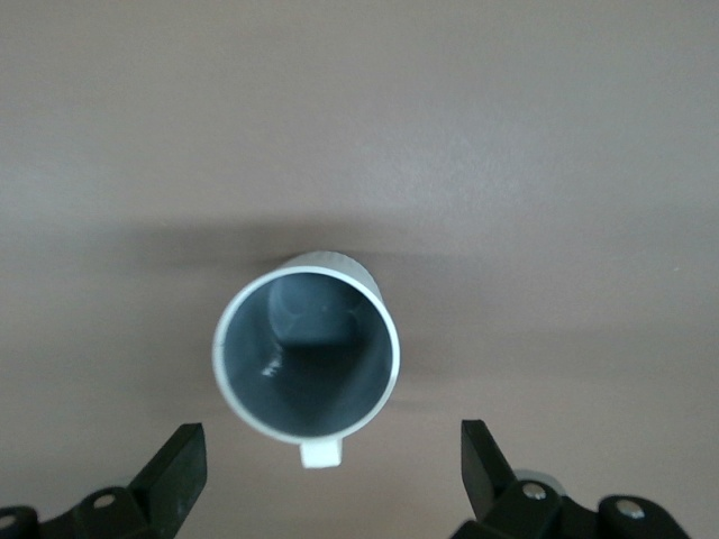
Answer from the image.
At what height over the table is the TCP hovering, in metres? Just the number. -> 0.117
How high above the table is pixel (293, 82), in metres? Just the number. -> 0.000
